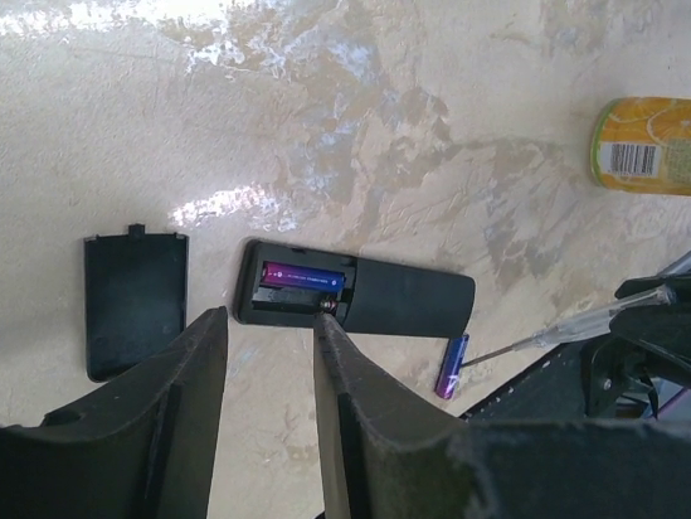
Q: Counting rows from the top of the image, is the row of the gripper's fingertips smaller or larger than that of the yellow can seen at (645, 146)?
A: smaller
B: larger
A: B: larger
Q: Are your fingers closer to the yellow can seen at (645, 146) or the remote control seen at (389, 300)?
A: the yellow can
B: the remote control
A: B: the remote control
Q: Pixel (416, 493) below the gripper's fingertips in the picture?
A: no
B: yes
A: B: yes
